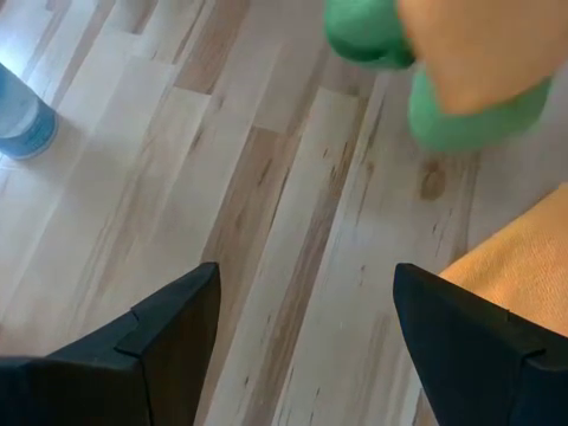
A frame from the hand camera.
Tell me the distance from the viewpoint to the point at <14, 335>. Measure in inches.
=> Approximately 11.3 inches.
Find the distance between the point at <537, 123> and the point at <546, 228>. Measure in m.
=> Approximately 0.092 metres.
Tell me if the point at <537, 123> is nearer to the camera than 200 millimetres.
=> No.
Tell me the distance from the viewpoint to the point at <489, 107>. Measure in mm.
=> Approximately 201 millimetres.
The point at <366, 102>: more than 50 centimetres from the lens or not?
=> No.
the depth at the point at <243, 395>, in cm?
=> Approximately 26.4 centimetres.
